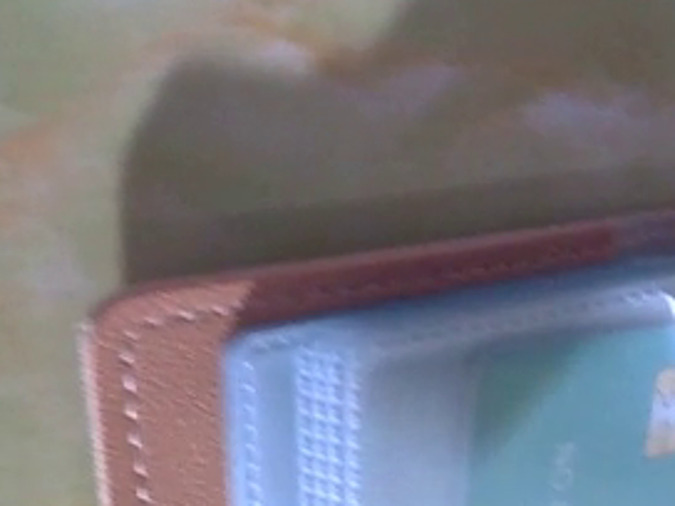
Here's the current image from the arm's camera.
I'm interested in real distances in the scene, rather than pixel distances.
| distance from point <673, 408> to point <155, 28> | 68 mm |
| point <83, 239> camera distance | 91 mm |
| lens-to-point <435, 112> distance | 102 mm |
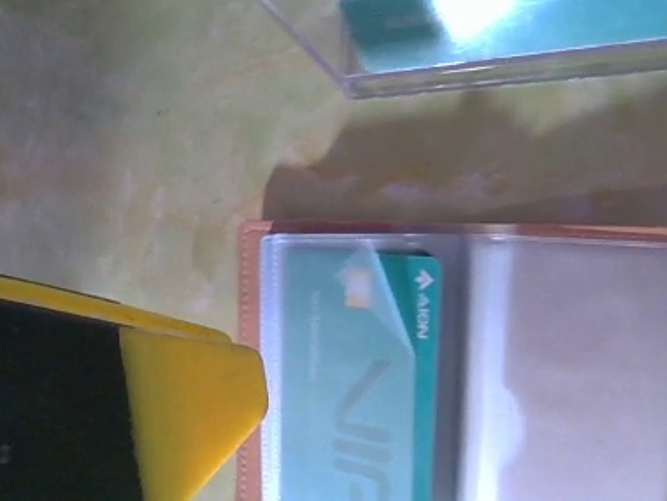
| distance from point <200, 406> to point <258, 452> | 116 mm |
| point <200, 406> camera distance | 125 mm |
| lens-to-point <325, 41> distance | 219 mm |
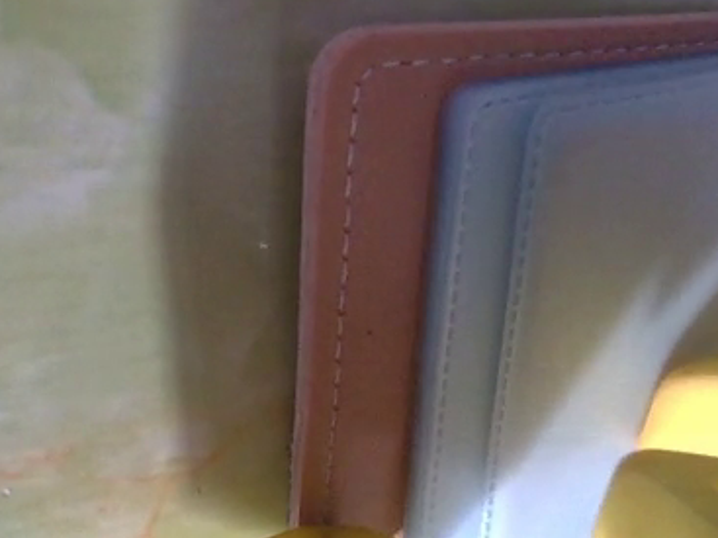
| distance from point <194, 159> to point <159, 402> | 25 mm |
| point <288, 51> camera distance | 68 mm |
| lens-to-point <323, 480> distance | 87 mm |
